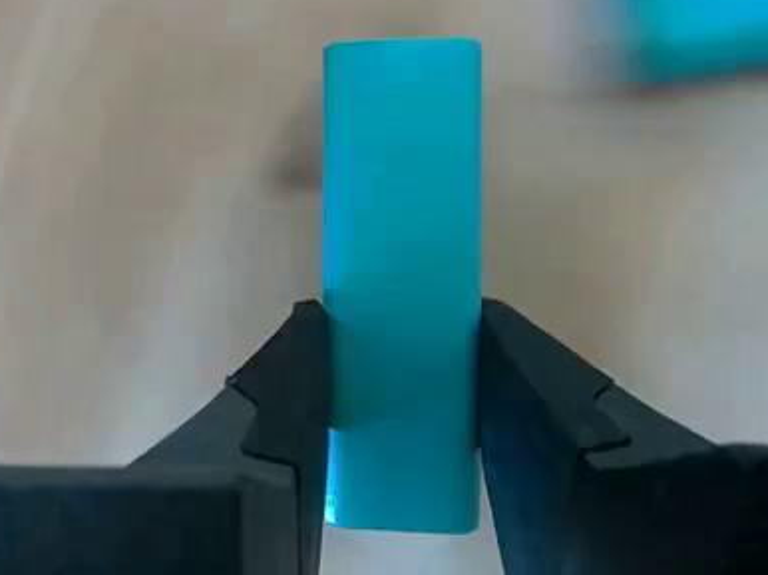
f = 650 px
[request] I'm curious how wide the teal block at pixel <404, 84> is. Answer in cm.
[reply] 2.3 centimeters.
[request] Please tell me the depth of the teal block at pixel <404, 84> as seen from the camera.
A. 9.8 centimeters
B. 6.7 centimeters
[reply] A. 9.8 centimeters
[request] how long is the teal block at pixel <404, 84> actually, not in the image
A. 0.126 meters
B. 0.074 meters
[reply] B. 0.074 meters
